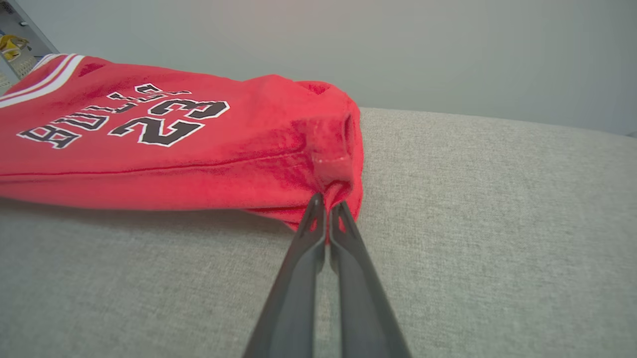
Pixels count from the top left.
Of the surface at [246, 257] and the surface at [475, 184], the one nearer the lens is the surface at [246, 257].
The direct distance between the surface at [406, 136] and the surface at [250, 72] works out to 14 inches.
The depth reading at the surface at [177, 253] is 6 inches.
